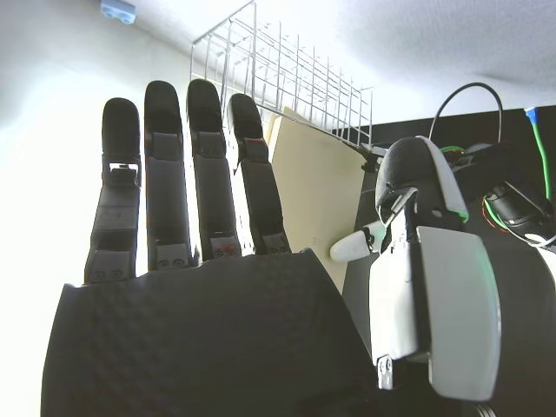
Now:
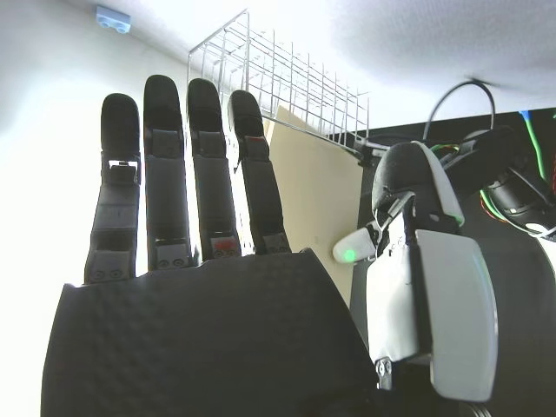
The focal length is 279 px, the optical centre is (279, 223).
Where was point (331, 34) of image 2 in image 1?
[337, 27]
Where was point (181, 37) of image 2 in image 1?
[185, 28]
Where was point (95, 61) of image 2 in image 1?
[99, 53]
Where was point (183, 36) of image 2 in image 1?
[188, 27]
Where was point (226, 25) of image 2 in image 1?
[232, 15]
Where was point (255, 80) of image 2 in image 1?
[260, 72]
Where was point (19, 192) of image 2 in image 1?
[23, 184]
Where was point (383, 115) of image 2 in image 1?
[389, 110]
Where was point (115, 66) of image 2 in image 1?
[119, 58]
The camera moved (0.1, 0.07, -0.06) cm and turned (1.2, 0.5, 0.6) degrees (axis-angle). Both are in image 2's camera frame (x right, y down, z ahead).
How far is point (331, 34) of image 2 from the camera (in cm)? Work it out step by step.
In image 1: (337, 27)
Lens distortion: too large to triangulate
Depth ~ 29.7 cm
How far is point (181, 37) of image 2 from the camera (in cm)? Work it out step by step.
In image 1: (185, 28)
Lens distortion: too large to triangulate
Depth ~ 31.3 cm
